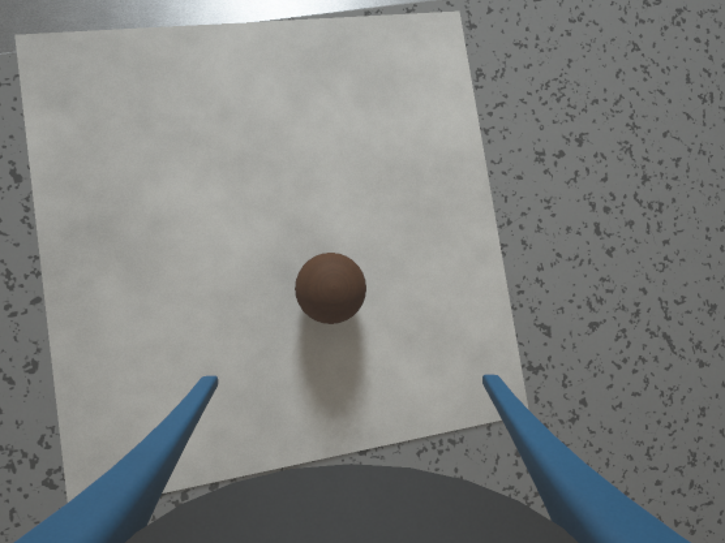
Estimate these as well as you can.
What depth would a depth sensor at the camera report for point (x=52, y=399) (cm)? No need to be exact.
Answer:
Around 24 cm
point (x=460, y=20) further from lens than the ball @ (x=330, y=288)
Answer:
Yes
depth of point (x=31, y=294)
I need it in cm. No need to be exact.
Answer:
Around 24 cm
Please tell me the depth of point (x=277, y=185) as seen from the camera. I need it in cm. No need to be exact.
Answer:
Around 27 cm
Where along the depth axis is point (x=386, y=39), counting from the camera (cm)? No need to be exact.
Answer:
Around 28 cm
